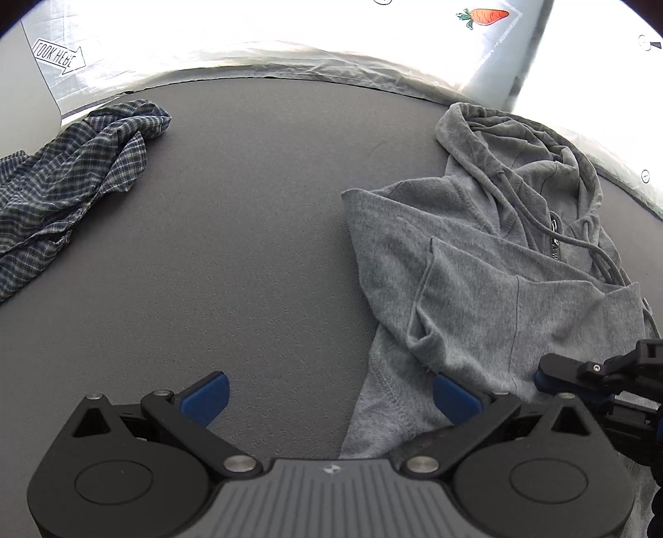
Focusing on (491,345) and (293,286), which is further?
(293,286)

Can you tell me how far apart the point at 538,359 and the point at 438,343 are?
90 mm

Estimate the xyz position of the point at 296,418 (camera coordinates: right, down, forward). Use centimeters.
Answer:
(-2.0, 7.0, 17.5)

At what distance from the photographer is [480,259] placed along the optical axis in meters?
0.213

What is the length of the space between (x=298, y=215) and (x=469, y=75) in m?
0.379

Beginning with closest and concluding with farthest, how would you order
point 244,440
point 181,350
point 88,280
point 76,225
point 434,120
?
point 244,440 → point 181,350 → point 88,280 → point 76,225 → point 434,120

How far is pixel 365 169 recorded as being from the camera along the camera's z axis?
0.284 m

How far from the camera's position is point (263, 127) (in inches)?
12.50

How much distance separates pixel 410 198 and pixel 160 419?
0.772 ft

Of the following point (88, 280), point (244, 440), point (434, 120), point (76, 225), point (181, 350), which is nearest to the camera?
point (244, 440)

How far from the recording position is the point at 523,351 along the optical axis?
0.599 ft

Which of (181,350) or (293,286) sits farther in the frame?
(293,286)

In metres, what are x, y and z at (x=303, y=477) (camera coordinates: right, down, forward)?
(-0.006, 0.037, 0.057)

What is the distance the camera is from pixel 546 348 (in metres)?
0.181

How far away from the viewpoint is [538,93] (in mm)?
311

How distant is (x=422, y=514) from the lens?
1.79 inches

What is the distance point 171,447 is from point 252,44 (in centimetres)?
57.1

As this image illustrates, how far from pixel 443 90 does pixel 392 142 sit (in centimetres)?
18.0

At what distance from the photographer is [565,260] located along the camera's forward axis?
0.230 m

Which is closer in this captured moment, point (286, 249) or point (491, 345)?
point (491, 345)

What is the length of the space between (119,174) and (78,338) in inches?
6.35

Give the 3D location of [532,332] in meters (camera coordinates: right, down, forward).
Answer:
(0.146, 0.022, 0.189)

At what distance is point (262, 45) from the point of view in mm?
375
